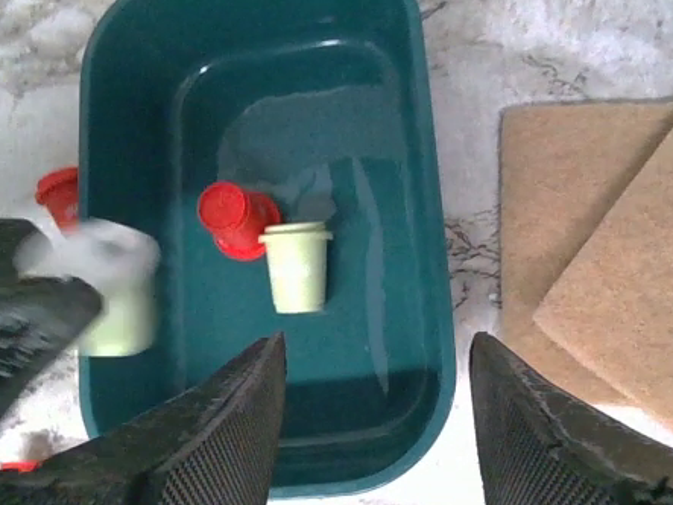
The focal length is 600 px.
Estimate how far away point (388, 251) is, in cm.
30.9
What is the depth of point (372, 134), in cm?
31.9
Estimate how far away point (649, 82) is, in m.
0.305
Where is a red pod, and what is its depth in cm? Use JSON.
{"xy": [236, 215], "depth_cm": 28.0}
